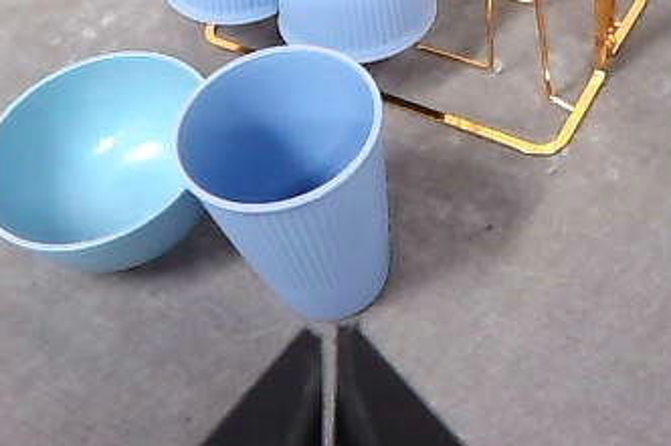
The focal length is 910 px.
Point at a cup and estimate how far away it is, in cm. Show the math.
Pixel: (290, 176)
Edge pixels: (275, 49), (289, 307)
Size in the image = sqrt((289 - 275)^2 + (307 - 49)^2) = 258 px
Real size ≈ 11.3 cm
Distance from the camera = focal length * real size / size in the image = 910 * 11.3 / 258 = 39.9 cm
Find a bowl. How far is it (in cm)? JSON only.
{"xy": [83, 160], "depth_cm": 47.7}
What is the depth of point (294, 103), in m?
0.387
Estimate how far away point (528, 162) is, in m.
0.441
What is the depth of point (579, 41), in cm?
48.3
